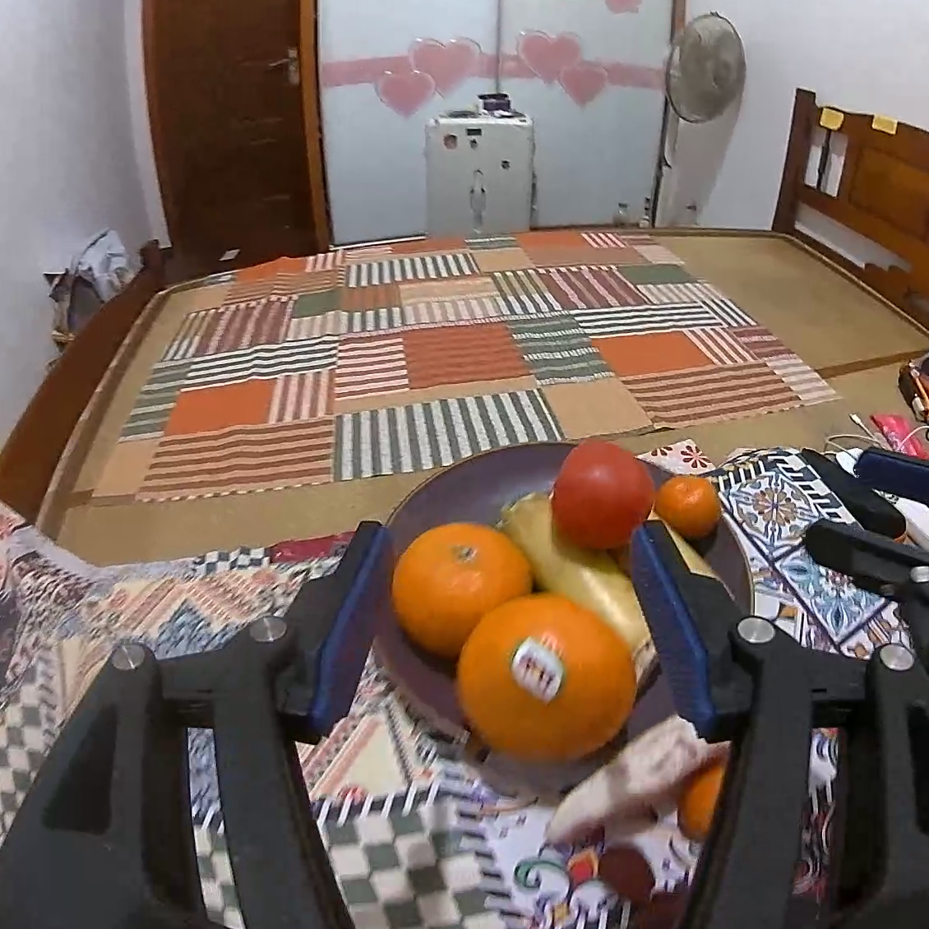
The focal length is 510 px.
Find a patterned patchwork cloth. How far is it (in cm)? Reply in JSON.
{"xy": [405, 357], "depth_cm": 79.3}
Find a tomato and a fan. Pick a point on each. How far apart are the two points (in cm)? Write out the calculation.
Tomato: at (602, 497), depth ≈ 21.5 cm
Fan: at (707, 59), depth ≈ 135.0 cm
Difference across the image ≈ 137.1 cm
Depth difference = 135.0 - 21.5 = 113.5 cm
Distance = √(difference across the image² + depth difference²) = √(137.1² + 113.5²) = 178.0 cm
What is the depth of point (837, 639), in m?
0.222
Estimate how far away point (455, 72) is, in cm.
165.7
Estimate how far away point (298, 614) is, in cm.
8.2
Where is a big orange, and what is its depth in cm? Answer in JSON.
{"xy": [547, 683], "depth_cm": 14.7}
